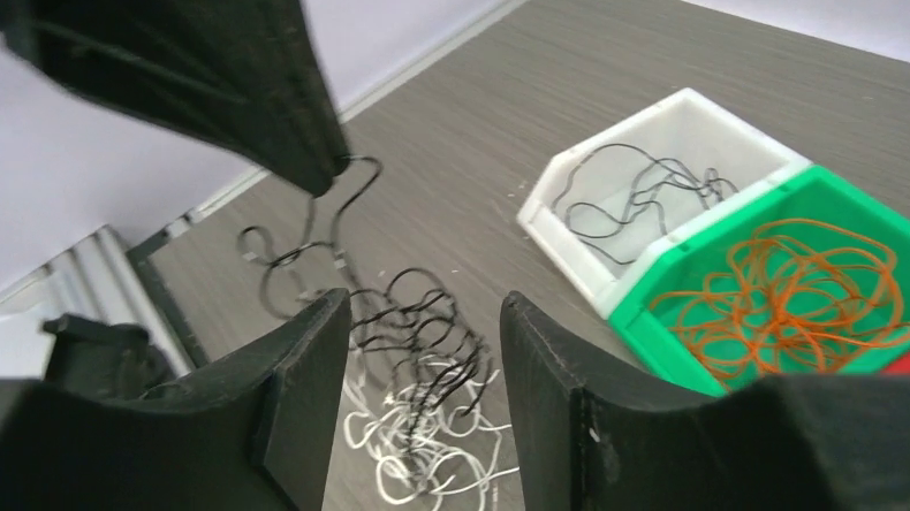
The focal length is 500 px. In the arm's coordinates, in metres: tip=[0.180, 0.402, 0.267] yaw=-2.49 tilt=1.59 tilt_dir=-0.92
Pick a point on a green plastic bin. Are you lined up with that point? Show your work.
Green plastic bin: at (819, 197)
Where the gripper would land if lowered vertically: (502, 505)
Gap right in the picture ≈ 0.248 m
Gap up in the picture ≈ 0.168 m
Picture right, in the arm's axes = (cos(yaw), sin(yaw)) = (cos(-2.49), sin(-2.49)) = (-0.795, -0.606)
Picture up, in the arm's axes = (-sin(yaw), cos(yaw)) = (0.606, -0.795)
Move = gap right × picture right + gap up × picture up = 0.248 × (-0.795, -0.606) + 0.168 × (0.606, -0.795) = (-0.095, -0.284) m
Goal = tip + move = (0.180, 0.402) + (-0.095, -0.284) = (0.085, 0.118) m
Distance to move = √((-0.095)² + (-0.284)²) = 0.299 m
Lined up (within 0.02 m)? 0.299 ≥ 0.02, so no
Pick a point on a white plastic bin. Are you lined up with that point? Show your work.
White plastic bin: at (683, 130)
Where the gripper would land if lowered vertically: (502, 505)
Gap right in the picture ≈ 0.193 m
Gap up in the picture ≈ 0.278 m
Picture right, in the arm's axes = (cos(yaw), sin(yaw)) = (cos(-2.49), sin(-2.49)) = (-0.795, -0.606)
Picture up, in the arm's axes = (-sin(yaw), cos(yaw)) = (0.606, -0.795)
Move = gap right × picture right + gap up × picture up = 0.193 × (-0.795, -0.606) + 0.278 × (0.606, -0.795) = (0.015, -0.338) m
Goal = tip + move = (0.180, 0.402) + (0.015, -0.338) = (0.195, 0.064) m
Distance to move = √(0.015² + (-0.338)²) = 0.338 m
Lined up (within 0.02 m)? 0.338 ≥ 0.02, so no
